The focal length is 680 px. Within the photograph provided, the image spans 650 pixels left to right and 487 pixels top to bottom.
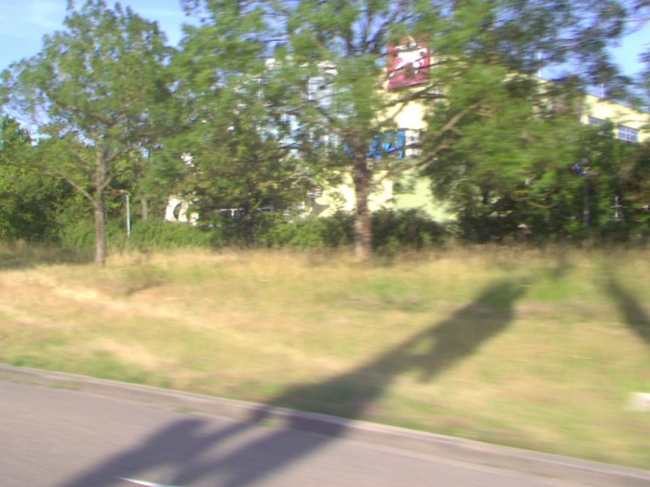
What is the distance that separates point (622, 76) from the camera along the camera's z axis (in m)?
15.7

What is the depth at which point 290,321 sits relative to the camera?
1079 cm

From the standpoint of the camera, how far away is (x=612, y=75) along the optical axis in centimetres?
1579

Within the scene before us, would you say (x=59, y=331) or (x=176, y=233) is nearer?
(x=59, y=331)

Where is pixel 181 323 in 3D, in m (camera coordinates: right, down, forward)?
(-2.28, 1.22, 10.55)

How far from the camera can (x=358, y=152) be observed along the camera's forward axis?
1680cm

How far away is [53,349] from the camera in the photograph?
8526mm

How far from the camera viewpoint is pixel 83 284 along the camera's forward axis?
1564 cm

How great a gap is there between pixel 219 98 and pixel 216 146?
10.0ft

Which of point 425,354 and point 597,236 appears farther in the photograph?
point 597,236

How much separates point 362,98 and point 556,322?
17.3ft

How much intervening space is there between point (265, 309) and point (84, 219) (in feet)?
108

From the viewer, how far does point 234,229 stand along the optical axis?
34356 millimetres

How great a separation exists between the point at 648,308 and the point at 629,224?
17315mm

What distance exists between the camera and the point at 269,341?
9.50 metres

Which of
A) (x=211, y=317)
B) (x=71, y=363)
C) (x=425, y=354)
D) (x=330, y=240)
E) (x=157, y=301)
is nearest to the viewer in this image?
(x=71, y=363)

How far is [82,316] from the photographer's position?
11206mm

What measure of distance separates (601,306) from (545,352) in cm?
239

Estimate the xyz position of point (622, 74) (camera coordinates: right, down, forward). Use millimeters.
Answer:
(6680, -3681, 15872)

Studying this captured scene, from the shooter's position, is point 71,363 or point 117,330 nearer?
point 71,363

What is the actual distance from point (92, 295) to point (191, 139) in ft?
13.8

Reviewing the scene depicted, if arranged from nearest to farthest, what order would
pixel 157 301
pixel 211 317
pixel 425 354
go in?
pixel 425 354 < pixel 211 317 < pixel 157 301

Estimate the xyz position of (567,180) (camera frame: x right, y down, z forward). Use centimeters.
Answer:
(865, -220, 2515)
